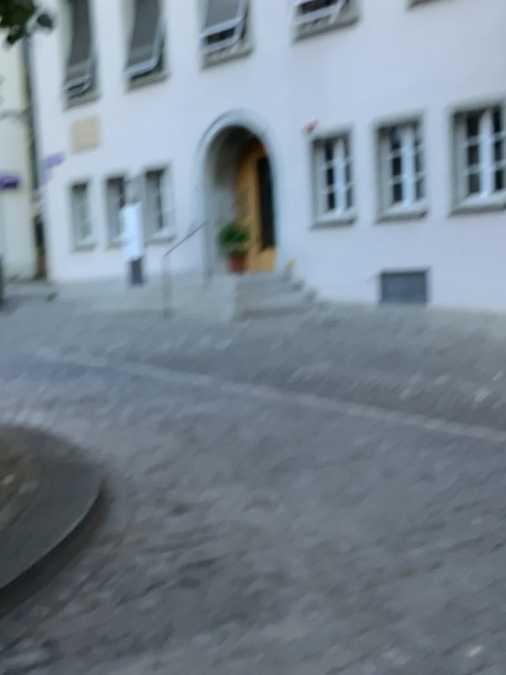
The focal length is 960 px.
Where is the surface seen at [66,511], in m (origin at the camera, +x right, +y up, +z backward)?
(-0.78, -0.73, -4.08)

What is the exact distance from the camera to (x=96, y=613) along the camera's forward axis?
3181 millimetres

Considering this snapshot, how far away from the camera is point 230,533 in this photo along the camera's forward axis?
4046 millimetres

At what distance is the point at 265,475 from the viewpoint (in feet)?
16.3

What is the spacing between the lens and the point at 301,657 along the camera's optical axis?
288 centimetres

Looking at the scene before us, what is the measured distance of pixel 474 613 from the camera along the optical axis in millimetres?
3231

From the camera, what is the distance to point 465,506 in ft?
14.8

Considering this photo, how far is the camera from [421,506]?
14.7 ft

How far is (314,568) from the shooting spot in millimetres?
3632

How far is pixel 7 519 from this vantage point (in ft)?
12.8
